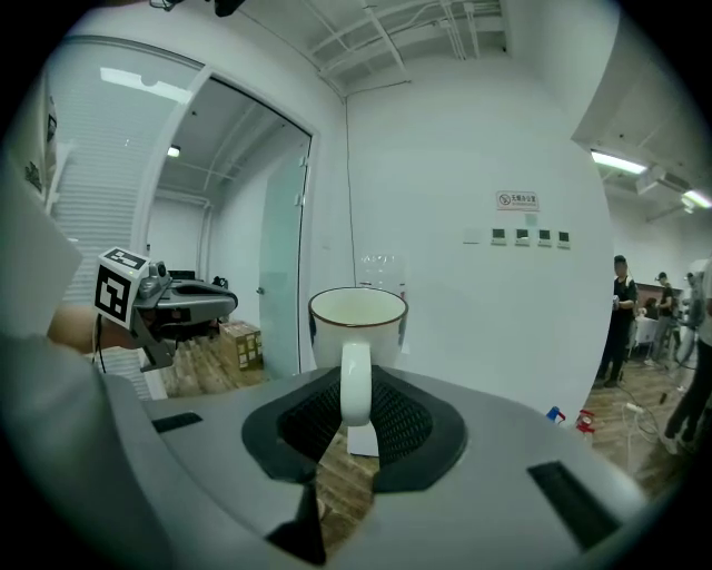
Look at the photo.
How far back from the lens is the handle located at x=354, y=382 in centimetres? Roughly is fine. 9 centimeters.
